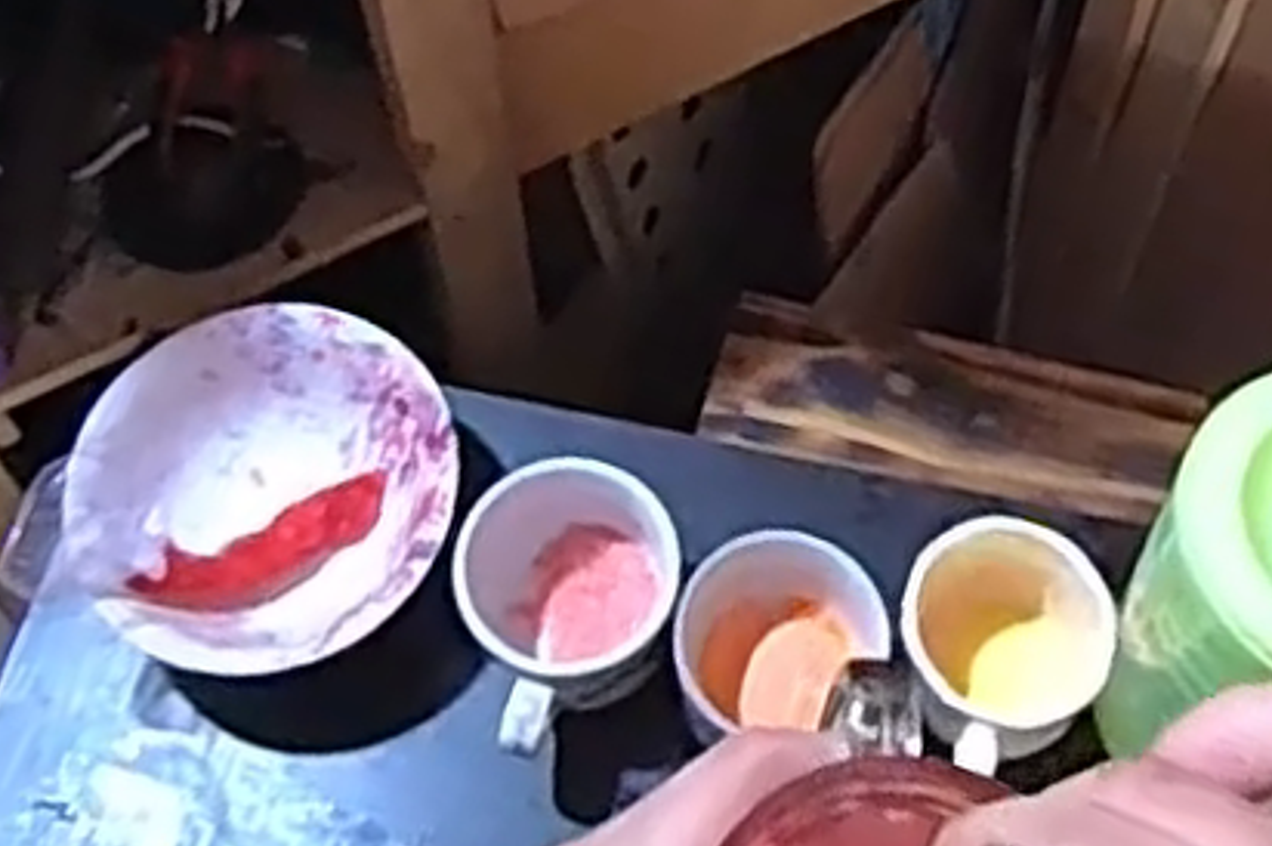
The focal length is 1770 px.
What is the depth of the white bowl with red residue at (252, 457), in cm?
73.7
